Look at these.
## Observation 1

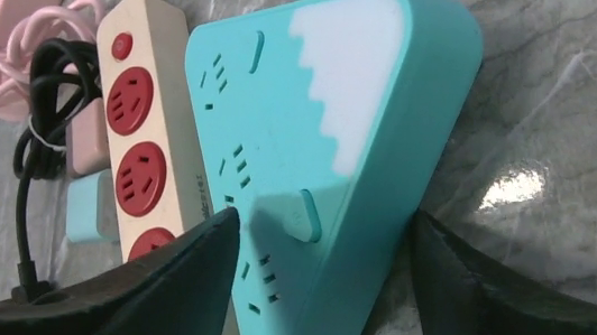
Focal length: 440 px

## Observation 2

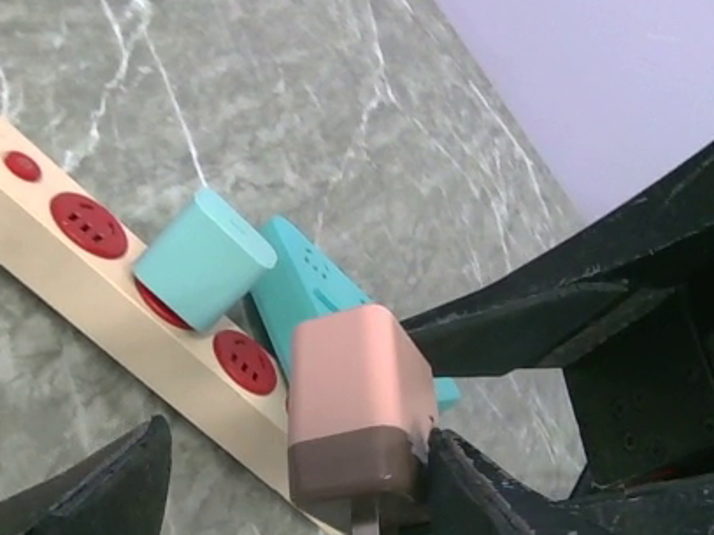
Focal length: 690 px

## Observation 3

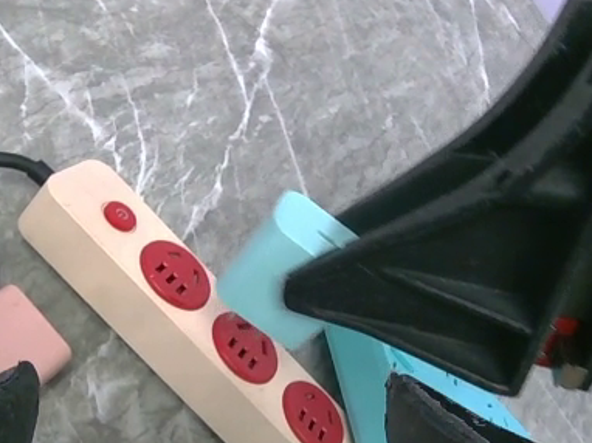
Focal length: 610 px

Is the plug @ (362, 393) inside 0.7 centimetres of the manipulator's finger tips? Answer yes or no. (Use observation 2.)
No
